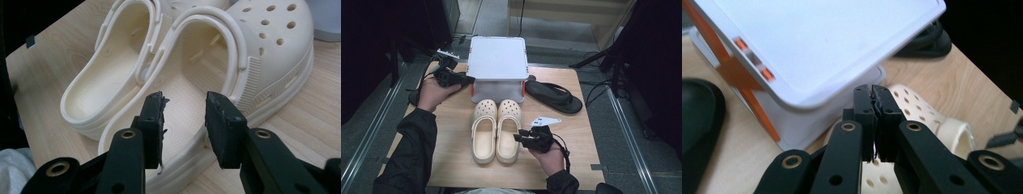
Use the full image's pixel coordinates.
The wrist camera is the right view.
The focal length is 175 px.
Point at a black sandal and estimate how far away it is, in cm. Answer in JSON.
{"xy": [697, 121], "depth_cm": 20.7}
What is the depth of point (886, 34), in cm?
16.2
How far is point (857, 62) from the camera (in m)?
0.14
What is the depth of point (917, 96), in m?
0.29
